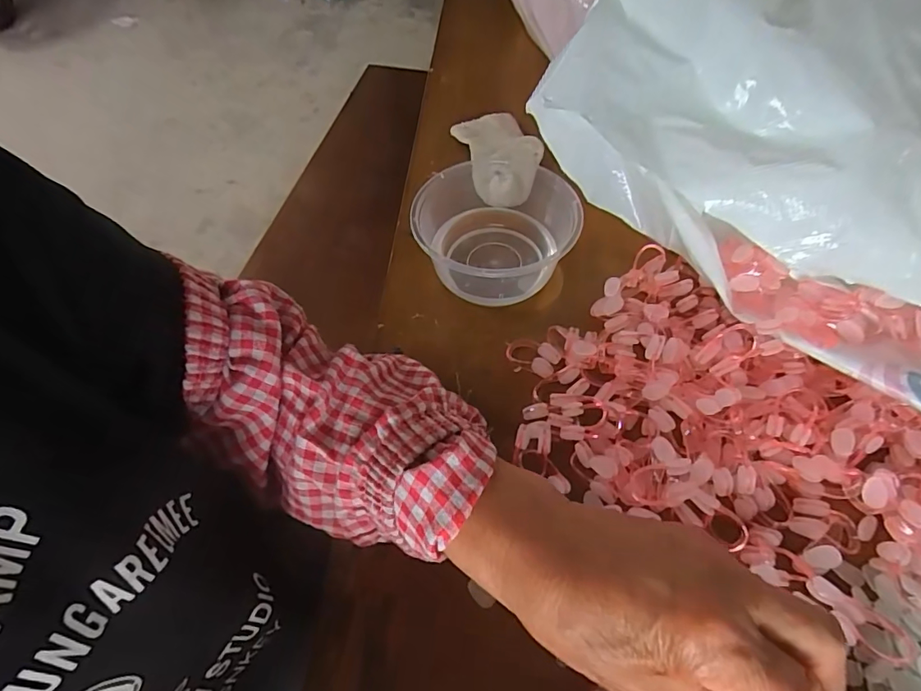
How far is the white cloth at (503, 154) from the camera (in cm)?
45.6
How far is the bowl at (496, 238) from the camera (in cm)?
34.9
